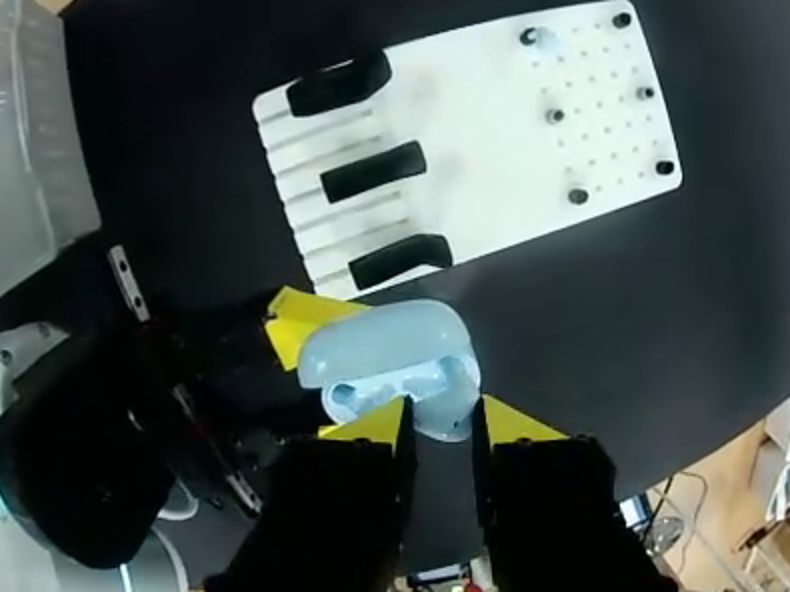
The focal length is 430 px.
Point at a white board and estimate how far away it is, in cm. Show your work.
Position in the image: (475, 93)
Opposite edges: (436, 37), (504, 247)
Apparent size = √((504 - 436)² + (247 - 37)²) = 221 px
Physical size ≈ 15.5 cm
Distance = focal length · physical size / apparent size = 430 · 15.5 / 221 = 30.2 cm
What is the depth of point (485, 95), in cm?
27.7
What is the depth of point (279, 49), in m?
0.257
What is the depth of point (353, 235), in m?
0.283
